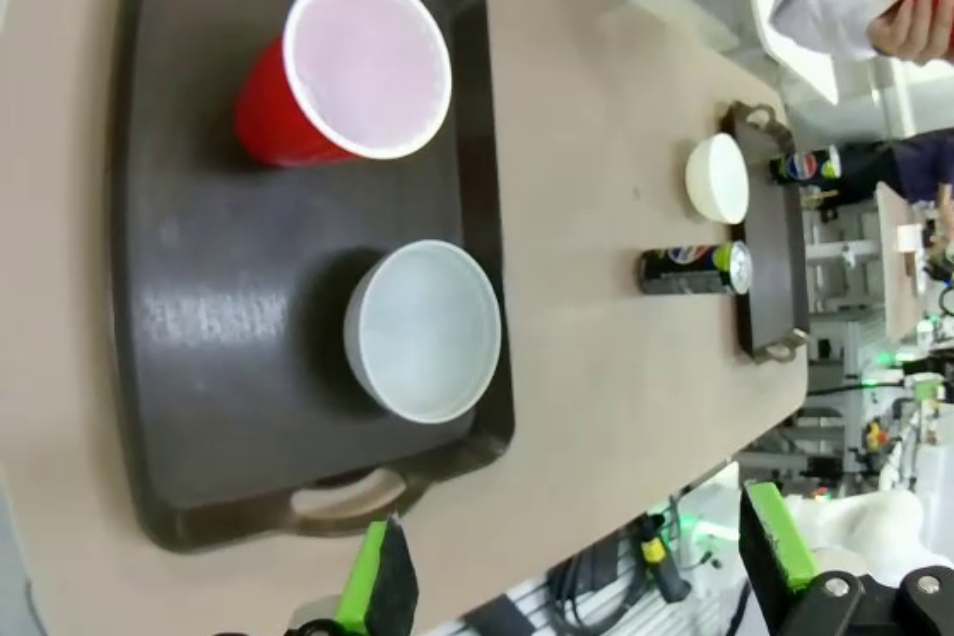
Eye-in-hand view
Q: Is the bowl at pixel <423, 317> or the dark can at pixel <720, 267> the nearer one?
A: bowl
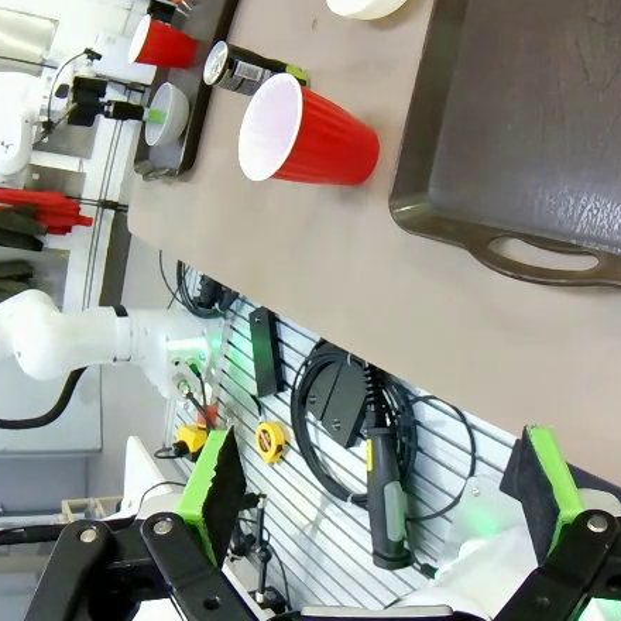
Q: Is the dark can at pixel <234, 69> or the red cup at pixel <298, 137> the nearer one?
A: red cup
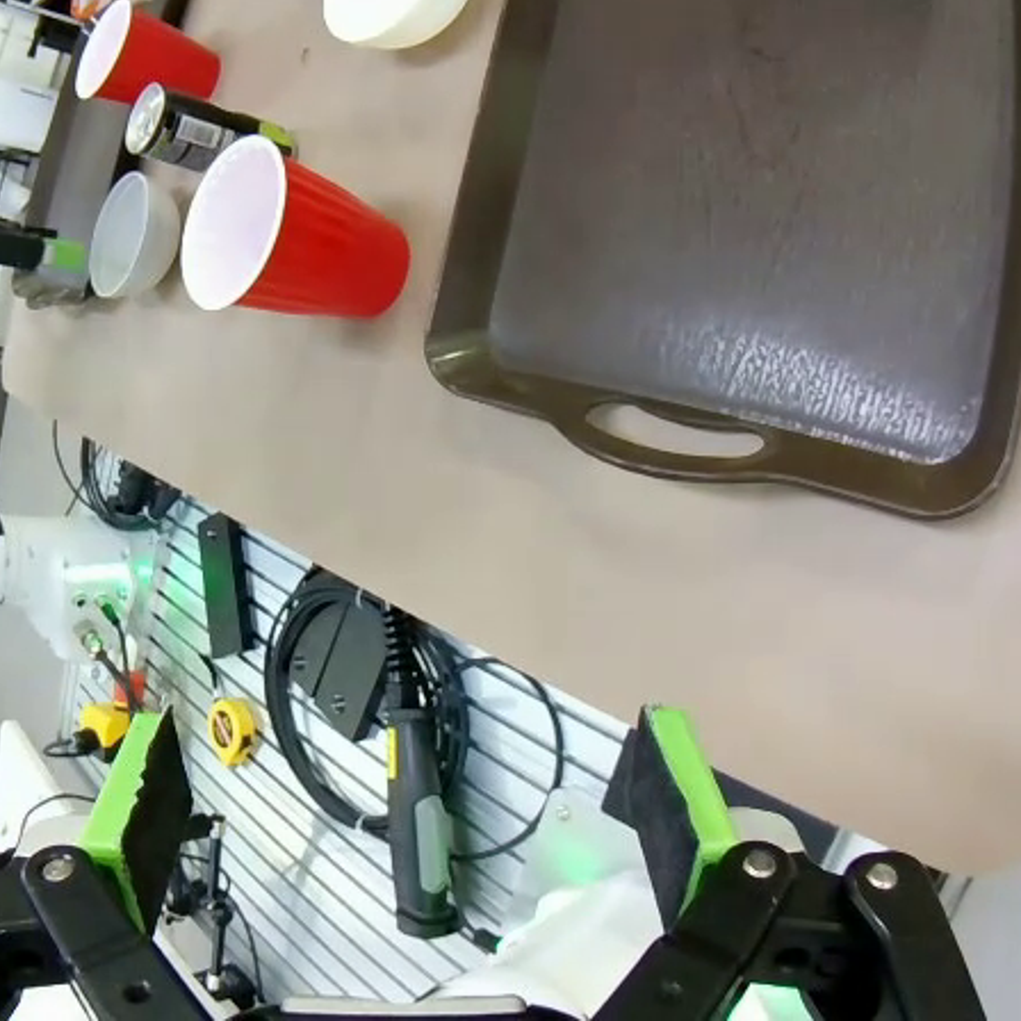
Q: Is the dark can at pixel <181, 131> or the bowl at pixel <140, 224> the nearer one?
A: dark can
